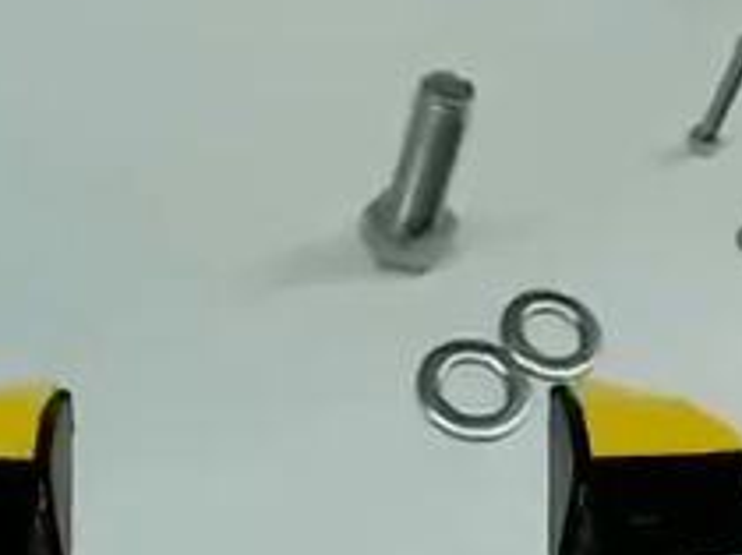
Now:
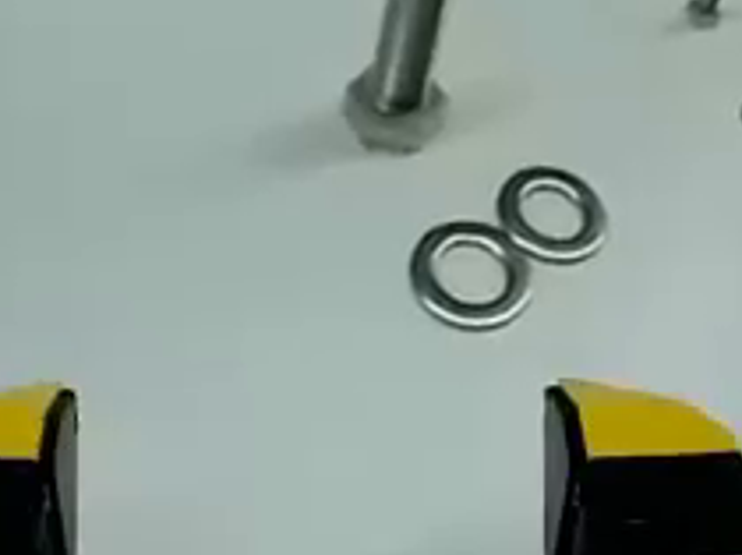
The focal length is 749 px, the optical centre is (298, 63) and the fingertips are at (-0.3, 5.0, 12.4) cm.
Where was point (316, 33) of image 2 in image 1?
[331, 158]
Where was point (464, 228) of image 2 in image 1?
[469, 346]
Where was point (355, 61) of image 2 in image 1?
[372, 186]
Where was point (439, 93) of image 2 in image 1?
[452, 218]
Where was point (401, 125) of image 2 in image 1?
[413, 247]
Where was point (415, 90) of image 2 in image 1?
[428, 214]
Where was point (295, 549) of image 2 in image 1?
out of view
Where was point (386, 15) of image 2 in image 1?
[405, 146]
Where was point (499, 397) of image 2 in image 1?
[495, 501]
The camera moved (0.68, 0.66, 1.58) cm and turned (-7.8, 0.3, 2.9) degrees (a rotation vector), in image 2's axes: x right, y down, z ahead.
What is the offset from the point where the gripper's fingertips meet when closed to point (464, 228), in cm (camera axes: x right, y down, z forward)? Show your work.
In image 1: (469, 346)
Lens distortion: too large to triangulate
Depth ~ 21.7 cm
Right of the camera ~ 5.0 cm
Down from the camera ~ 4.9 cm
Offset = (right, down, depth) - fingertips = (5.0, 4.9, 21.7) - (-0.3, 5.0, 12.4) = (5.3, -0.1, 9.3) cm
Between the fingers? no
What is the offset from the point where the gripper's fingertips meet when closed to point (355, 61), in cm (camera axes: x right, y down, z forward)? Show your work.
In image 1: (372, 186)
Lens distortion: too large to triangulate
Depth ~ 26.9 cm
Right of the camera = (x - centre x) * depth / focal length = (355 - 298) * 26.9 / 749 = 2.0 cm
Down from the camera = (y - centre y) * depth / focal length = (61 - 63) * 26.9 / 749 = -0.1 cm
Offset = (right, down, depth) - fingertips = (2.0, -0.1, 26.9) - (-0.3, 5.0, 12.4) = (2.3, -5.1, 14.5) cm
Between the fingers? no
